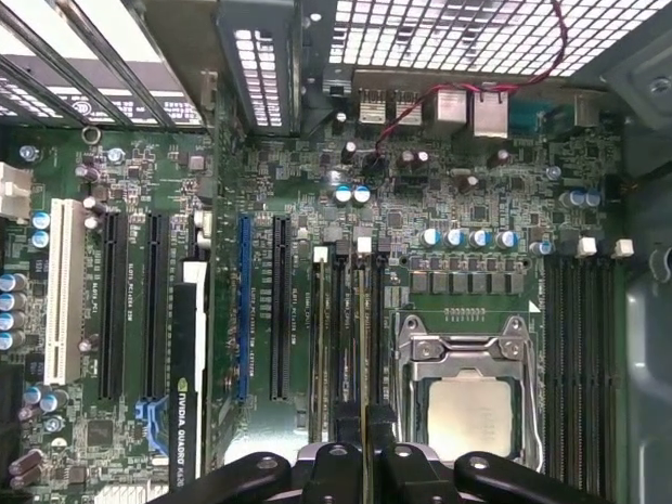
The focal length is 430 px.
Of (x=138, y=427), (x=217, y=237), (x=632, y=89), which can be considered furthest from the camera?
(x=138, y=427)

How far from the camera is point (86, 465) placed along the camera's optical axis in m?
0.20

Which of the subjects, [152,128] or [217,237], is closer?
[217,237]

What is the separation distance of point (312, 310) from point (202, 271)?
0.08m

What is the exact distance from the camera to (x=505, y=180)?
0.757ft

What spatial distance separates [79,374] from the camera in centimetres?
20.3

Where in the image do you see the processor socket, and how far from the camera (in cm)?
(472, 409), 21.4 cm

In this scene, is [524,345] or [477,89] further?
[524,345]

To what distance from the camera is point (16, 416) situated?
0.639ft

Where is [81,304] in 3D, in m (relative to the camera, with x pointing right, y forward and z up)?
(-0.123, 0.205, -0.025)

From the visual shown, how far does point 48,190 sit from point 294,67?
144 mm

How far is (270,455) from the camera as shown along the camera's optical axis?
10.5 cm

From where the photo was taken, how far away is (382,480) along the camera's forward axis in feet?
0.37

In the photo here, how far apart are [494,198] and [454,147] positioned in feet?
0.11

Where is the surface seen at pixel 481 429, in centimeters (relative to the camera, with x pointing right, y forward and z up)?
(7.3, 21.4, -9.0)

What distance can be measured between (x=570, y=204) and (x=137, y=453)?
255mm

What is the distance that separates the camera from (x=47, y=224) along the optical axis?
202 mm

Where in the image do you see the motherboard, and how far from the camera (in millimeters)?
(152, 186), 215 millimeters

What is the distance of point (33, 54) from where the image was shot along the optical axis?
0.14 m
